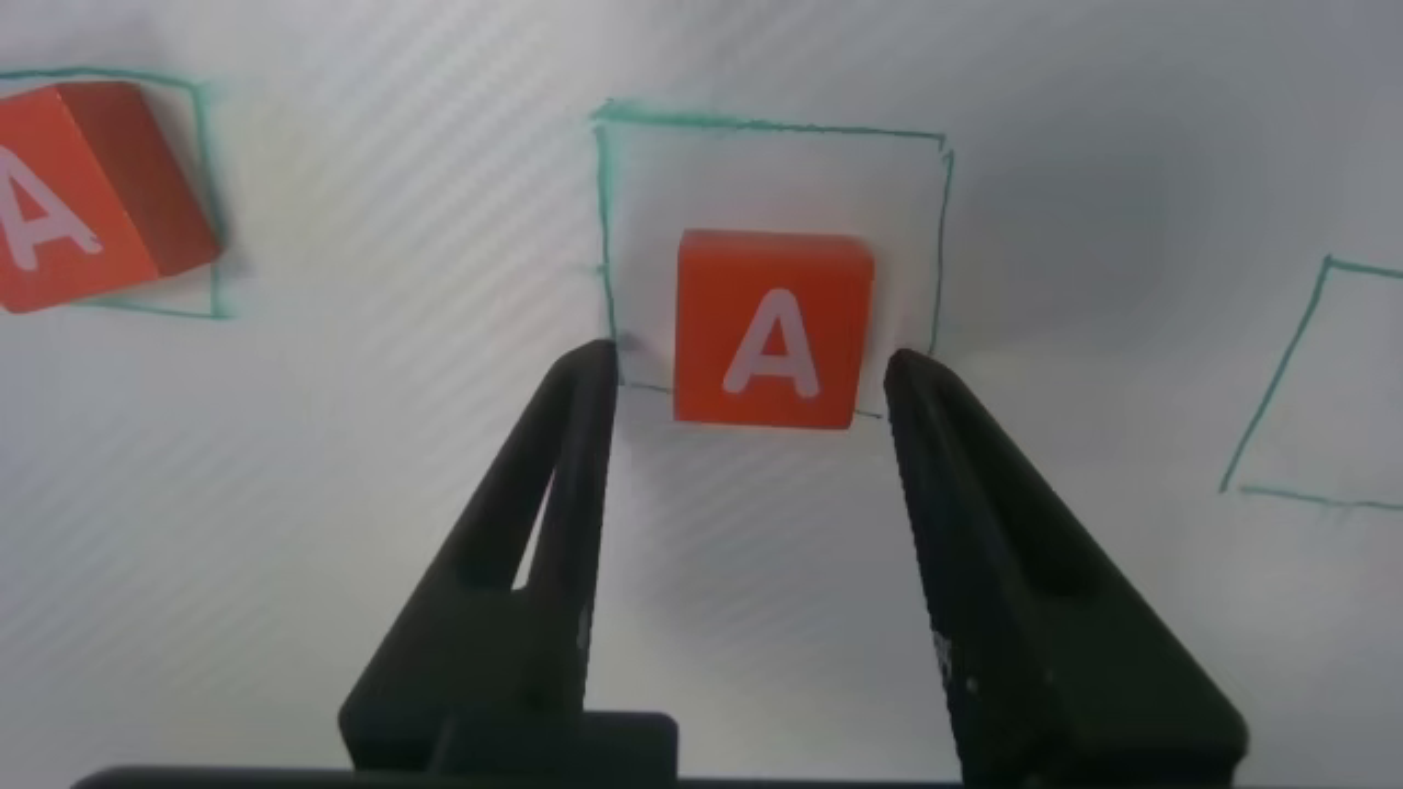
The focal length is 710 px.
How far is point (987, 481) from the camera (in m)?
0.108
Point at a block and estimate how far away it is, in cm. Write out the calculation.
Position in the image: (772, 329)
Edges: (679, 324), (865, 333)
Apparent span = √((865 - 679)² + (333 - 324)²) = 186 px
Physical span ≈ 2.9 cm
Depth = focal length · physical span / apparent span = 710 · 2.9 / 186 = 11.1 cm
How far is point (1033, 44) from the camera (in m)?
0.107
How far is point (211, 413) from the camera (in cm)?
14.0
